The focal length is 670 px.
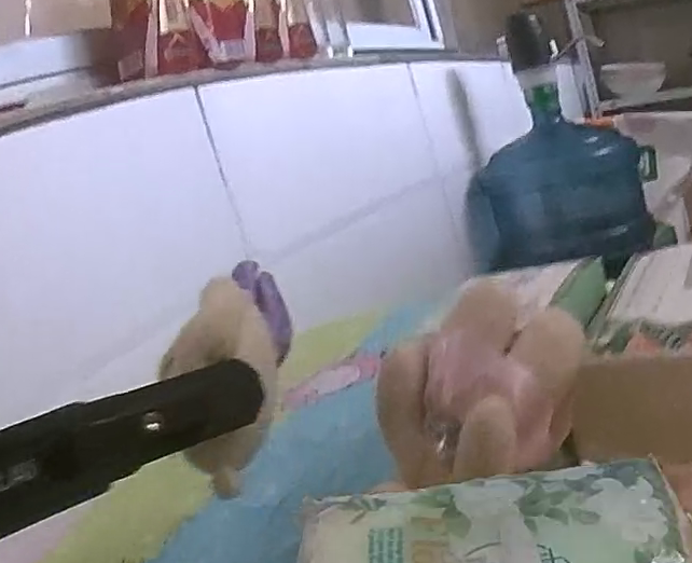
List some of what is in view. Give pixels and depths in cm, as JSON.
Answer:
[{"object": "pink dress", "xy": [483, 384], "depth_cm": 19.6}]

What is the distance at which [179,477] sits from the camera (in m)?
0.396

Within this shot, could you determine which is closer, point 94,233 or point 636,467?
point 636,467

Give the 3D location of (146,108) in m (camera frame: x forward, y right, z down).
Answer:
(0.549, -0.178, -0.157)

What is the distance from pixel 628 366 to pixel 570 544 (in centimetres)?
10.8

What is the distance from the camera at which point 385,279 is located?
81.8 cm

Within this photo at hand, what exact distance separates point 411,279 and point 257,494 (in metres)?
0.573

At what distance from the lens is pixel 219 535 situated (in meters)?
0.300

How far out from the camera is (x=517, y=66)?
1031 millimetres

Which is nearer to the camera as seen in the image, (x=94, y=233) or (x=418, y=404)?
(x=418, y=404)

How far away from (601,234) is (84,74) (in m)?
0.791

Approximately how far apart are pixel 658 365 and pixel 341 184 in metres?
0.614

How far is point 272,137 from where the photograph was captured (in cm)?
68.5

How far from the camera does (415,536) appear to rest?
0.373ft

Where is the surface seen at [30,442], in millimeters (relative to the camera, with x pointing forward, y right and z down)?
(117, -63, 26)

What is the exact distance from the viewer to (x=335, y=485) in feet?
0.996

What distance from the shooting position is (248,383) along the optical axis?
0.184 metres

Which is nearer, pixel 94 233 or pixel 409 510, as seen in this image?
pixel 409 510
